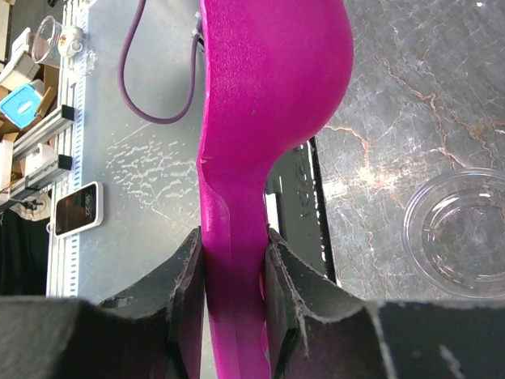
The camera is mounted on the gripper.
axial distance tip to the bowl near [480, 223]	6.8 centimeters.
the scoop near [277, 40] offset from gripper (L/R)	Right 1.1 centimeters.
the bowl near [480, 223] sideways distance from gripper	Right 18.3 centimeters.
